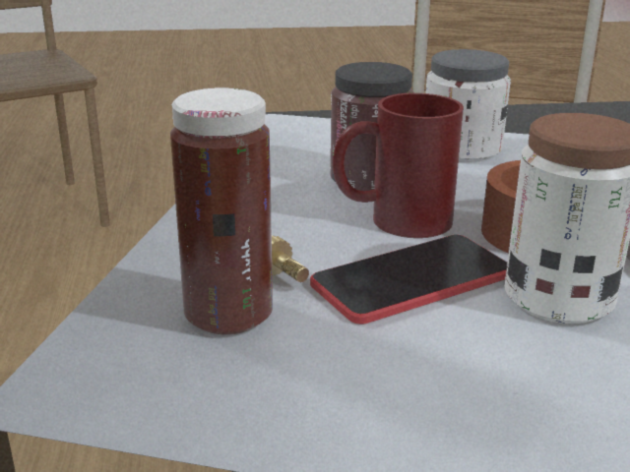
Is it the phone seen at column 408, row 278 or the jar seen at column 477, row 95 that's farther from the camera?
jar
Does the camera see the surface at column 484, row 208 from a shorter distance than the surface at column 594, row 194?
No.
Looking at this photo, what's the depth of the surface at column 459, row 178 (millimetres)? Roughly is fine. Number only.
779
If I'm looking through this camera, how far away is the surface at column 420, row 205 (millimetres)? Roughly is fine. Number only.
649
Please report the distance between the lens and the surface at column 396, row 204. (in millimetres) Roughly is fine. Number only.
654
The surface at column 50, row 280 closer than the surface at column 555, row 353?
No.
